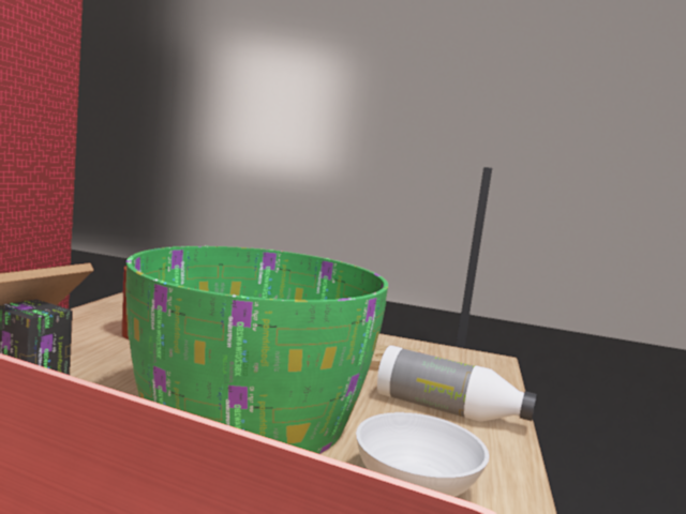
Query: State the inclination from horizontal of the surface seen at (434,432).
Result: around 69°
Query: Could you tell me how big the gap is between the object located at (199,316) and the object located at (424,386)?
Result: around 5 cm
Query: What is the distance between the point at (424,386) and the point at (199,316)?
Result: around 30 cm
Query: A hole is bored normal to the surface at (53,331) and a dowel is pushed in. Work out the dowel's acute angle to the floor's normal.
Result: around 90°
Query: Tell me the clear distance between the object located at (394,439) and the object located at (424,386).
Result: around 9 cm
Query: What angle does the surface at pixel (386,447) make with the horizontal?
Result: around 49°
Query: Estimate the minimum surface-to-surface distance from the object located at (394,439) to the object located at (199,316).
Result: around 2 cm
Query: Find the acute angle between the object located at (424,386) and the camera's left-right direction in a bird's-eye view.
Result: around 24°
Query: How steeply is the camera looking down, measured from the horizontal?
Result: around 9°
